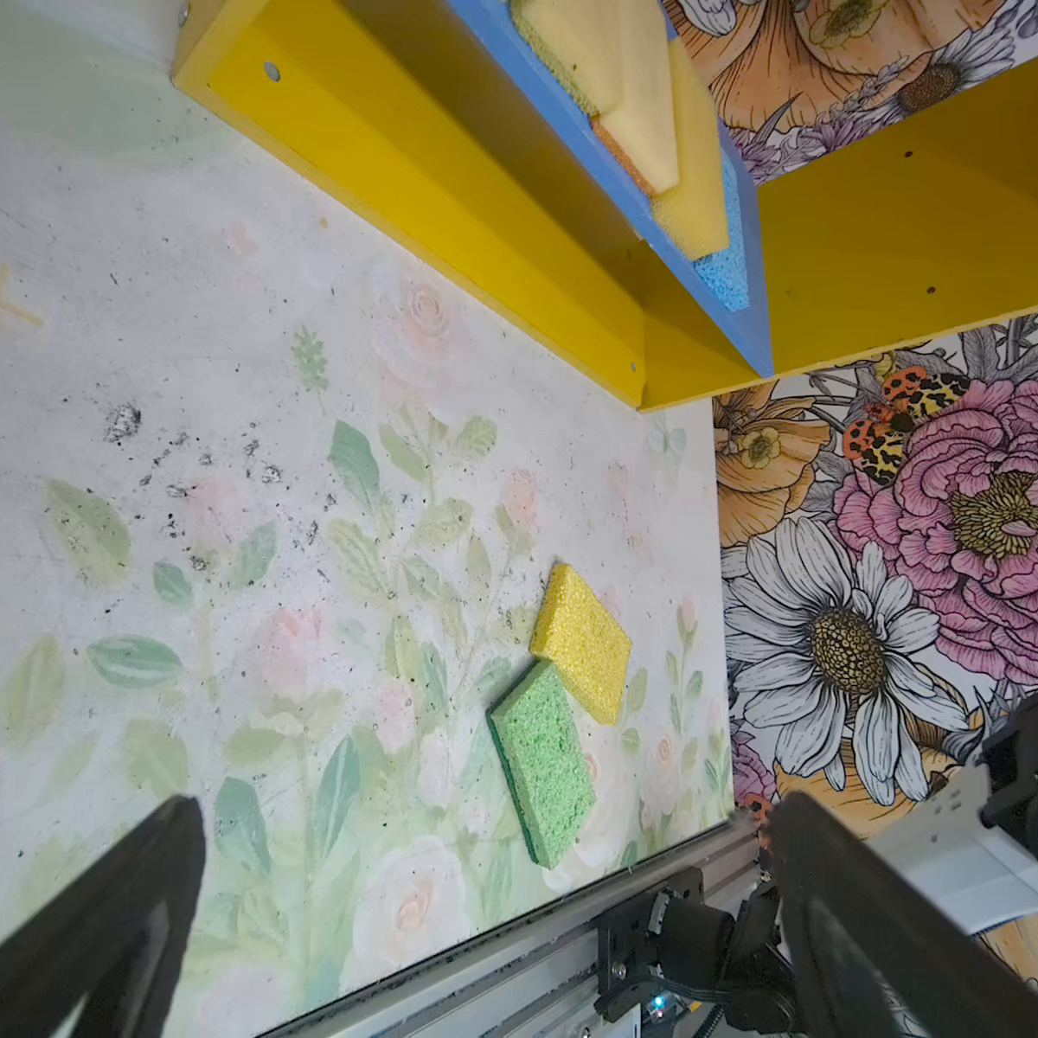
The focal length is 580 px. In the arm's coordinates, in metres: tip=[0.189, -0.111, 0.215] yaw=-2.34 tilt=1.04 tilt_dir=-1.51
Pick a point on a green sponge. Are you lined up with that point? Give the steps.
Green sponge: at (537, 740)
Spot straight below the gripper: (80, 728)
Gap right in the image ≈ 0.275 m
Gap up in the image ≈ -0.033 m
Image right, in the arm's axes = (cos(yaw), sin(yaw)) = (cos(-2.34), sin(-2.34)) = (-0.696, -0.718)
Image up, in the arm's axes = (-sin(yaw), cos(yaw)) = (0.718, -0.696)
Move = gap right × image right + gap up × image up = 0.275 × (-0.696, -0.718) + (-0.033) × (0.718, -0.696) = (-0.215, -0.174) m
Target = tip + move = (0.189, -0.111) + (-0.215, -0.174) = (-0.026, -0.285) m
Distance to move = √((-0.215)² + (-0.174)²) = 0.277 m
Lined up (within 0.02 m)? 0.277 ≥ 0.02, so no
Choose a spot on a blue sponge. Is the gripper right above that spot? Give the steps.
Blue sponge: at (721, 268)
Spot straight below the gripper: (80, 728)
Gap right in the image ≈ 0.318 m
Gap up in the image ≈ 0.276 m
Image right, in the arm's axes = (cos(yaw), sin(yaw)) = (cos(-2.34), sin(-2.34)) = (-0.696, -0.718)
Image up, in the arm's axes = (-sin(yaw), cos(yaw)) = (0.718, -0.696)
Move = gap right × image right + gap up × image up = 0.318 × (-0.696, -0.718) + 0.276 × (0.718, -0.696) = (-0.023, -0.420) m
Target = tip + move = (0.189, -0.111) + (-0.023, -0.420) = (0.166, -0.531) m
Distance to move = √((-0.023)² + (-0.420)²) = 0.421 m
Lined up (within 0.02 m)? 0.421 ≥ 0.02, so no
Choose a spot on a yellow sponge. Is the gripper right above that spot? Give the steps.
Yellow sponge: at (583, 639)
Spot straight below the gripper: (80, 728)
Gap right in the image ≈ 0.345 m
Gap up in the image ≈ 0.032 m
Image right, in the arm's axes = (cos(yaw), sin(yaw)) = (cos(-2.34), sin(-2.34)) = (-0.696, -0.718)
Image up, in the arm's axes = (-sin(yaw), cos(yaw)) = (0.718, -0.696)
Move = gap right × image right + gap up × image up = 0.345 × (-0.696, -0.718) + 0.032 × (0.718, -0.696) = (-0.217, -0.270) m
Target = tip + move = (0.189, -0.111) + (-0.217, -0.270) = (-0.028, -0.381) m
Distance to move = √((-0.217)² + (-0.270)²) = 0.346 m
Lined up (within 0.02 m)? 0.346 ≥ 0.02, so no
